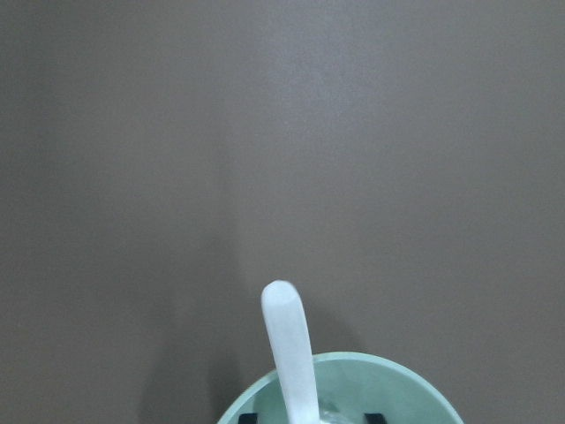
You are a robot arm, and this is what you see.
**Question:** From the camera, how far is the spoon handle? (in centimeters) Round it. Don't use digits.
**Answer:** twenty centimetres

